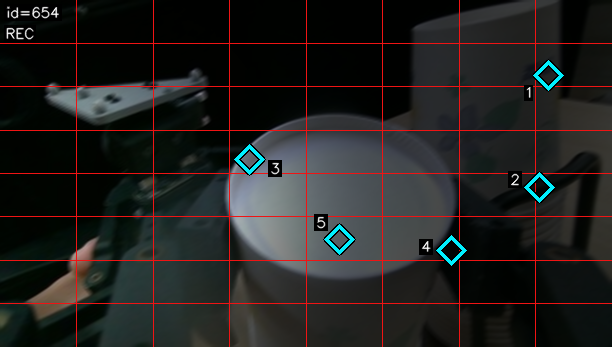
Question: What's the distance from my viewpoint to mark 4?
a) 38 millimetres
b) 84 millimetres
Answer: b) 84 millimetres

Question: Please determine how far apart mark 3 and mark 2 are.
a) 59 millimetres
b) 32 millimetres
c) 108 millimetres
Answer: c) 108 millimetres

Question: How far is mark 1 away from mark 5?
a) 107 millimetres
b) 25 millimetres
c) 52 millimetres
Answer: a) 107 millimetres

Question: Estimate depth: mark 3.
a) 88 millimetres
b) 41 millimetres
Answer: a) 88 millimetres

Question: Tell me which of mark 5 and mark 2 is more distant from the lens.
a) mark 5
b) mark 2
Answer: b) mark 2

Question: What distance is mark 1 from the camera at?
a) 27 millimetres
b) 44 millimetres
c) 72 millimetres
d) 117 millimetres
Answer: d) 117 millimetres

